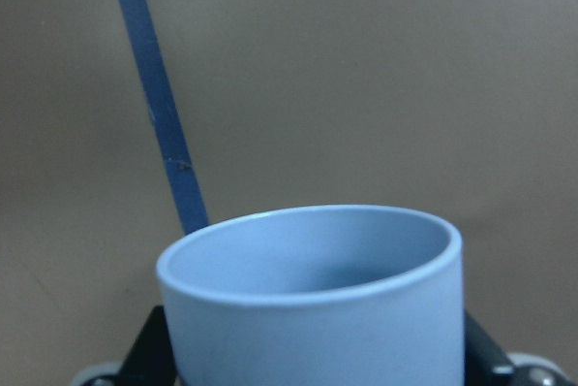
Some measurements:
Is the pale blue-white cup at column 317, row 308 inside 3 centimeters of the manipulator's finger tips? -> no
